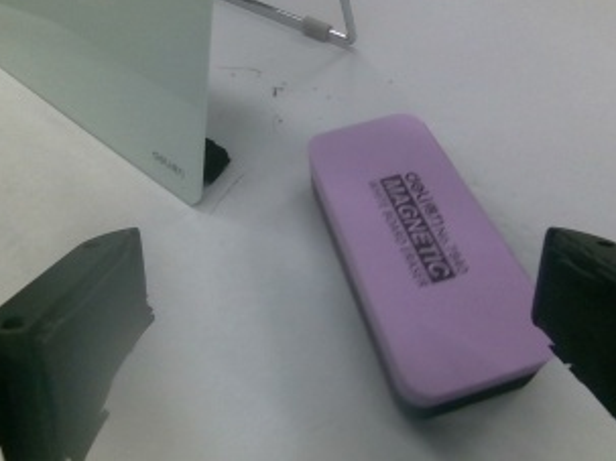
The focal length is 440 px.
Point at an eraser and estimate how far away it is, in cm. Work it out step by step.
Location: (436, 275)
Edge pixels: (355, 285), (497, 231)
Apparent span = sqrt((497 - 355)^2 + (285 - 231)^2) = 152 px
Physical span ≈ 5.2 cm
Distance from the camera = focal length * physical span / apparent span = 440 * 5.2 / 152 = 15.1 cm
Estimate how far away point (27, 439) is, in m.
0.061
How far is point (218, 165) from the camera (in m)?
0.207
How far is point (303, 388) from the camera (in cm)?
15.0
